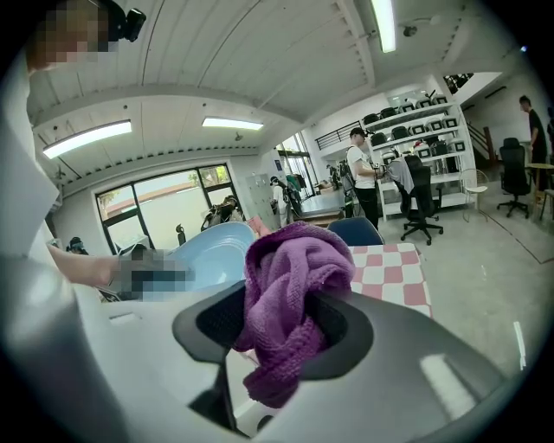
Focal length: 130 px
Give the pixel coordinates of a bunched purple terry cloth.
(294, 278)

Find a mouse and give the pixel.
mouse not found

